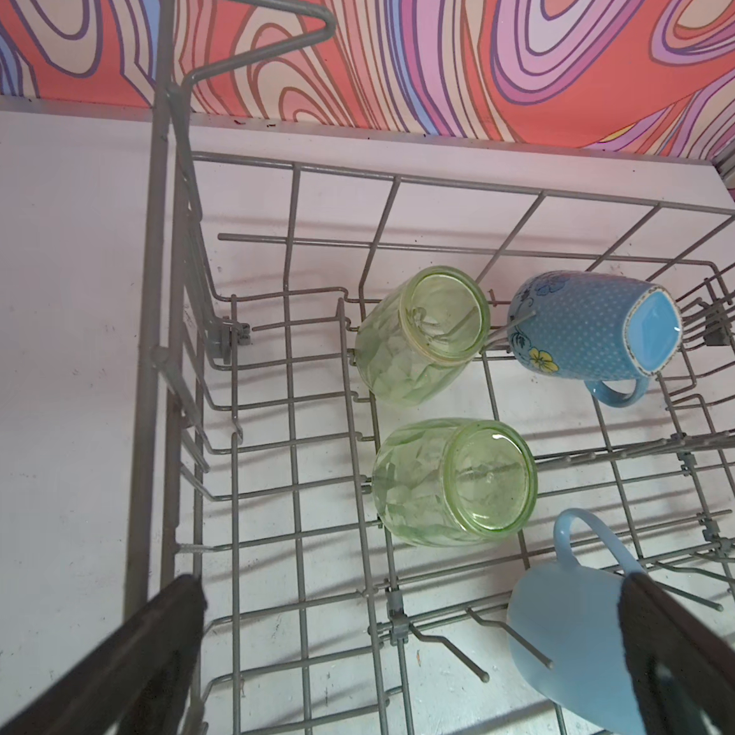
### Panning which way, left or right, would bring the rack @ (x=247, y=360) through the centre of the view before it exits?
Left.

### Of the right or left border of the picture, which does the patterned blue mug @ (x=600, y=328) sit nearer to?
Right.

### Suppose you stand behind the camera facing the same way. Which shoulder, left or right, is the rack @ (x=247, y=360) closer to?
Left.

